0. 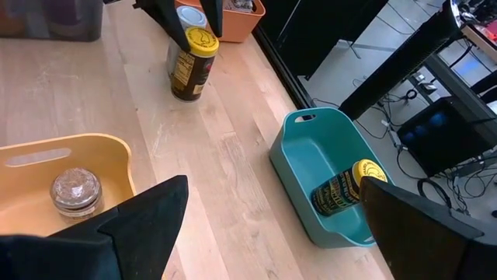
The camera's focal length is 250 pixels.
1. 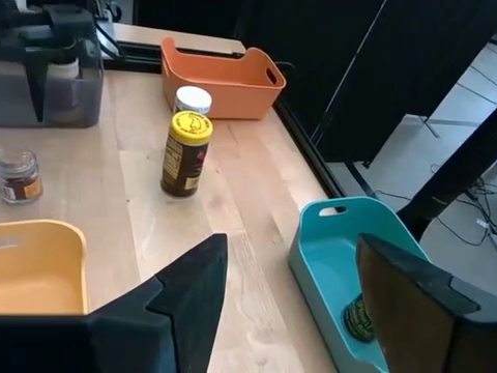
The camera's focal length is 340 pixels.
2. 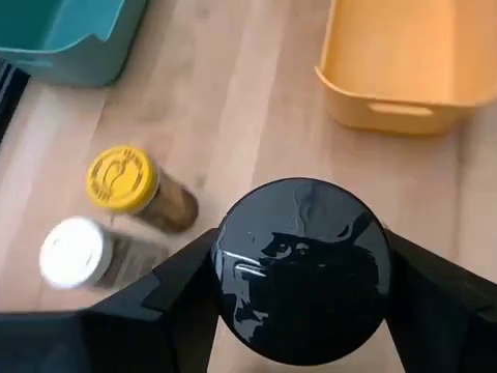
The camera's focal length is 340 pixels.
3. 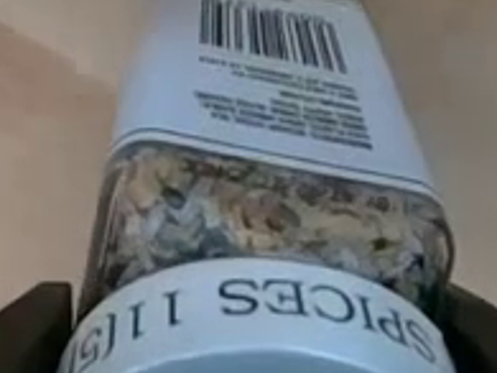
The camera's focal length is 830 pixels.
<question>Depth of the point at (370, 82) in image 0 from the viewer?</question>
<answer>Around 1450 mm</answer>
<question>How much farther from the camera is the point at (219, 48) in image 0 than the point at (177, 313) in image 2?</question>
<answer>452 mm</answer>
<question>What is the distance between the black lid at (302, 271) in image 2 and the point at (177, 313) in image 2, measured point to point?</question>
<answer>Around 29 mm</answer>
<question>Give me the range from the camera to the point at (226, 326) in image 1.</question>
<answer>Around 349 mm</answer>
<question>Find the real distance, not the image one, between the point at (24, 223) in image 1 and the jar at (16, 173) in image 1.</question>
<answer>Around 100 mm</answer>
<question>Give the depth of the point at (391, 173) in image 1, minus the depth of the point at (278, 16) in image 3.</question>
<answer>2059 mm</answer>
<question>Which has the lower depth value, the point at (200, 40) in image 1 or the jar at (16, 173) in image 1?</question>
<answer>The jar at (16, 173) in image 1</answer>
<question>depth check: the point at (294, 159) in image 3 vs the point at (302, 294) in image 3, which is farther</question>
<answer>The point at (294, 159) in image 3</answer>
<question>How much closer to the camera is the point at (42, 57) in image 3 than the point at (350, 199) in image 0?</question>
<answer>139 mm</answer>
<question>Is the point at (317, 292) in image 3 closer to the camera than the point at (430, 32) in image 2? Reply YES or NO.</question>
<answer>YES</answer>
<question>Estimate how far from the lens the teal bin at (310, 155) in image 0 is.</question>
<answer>Around 449 mm</answer>
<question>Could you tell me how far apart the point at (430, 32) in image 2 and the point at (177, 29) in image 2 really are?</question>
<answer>Around 284 mm</answer>
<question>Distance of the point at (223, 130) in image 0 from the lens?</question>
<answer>Around 407 mm</answer>
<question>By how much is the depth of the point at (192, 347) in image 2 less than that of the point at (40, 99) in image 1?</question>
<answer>244 mm</answer>
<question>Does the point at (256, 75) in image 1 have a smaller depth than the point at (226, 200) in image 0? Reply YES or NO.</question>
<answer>NO</answer>
